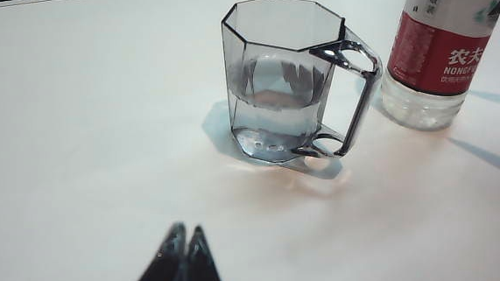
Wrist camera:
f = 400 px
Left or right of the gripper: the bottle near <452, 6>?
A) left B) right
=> B) right
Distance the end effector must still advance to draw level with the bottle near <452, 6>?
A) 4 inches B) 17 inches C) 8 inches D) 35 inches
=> C) 8 inches
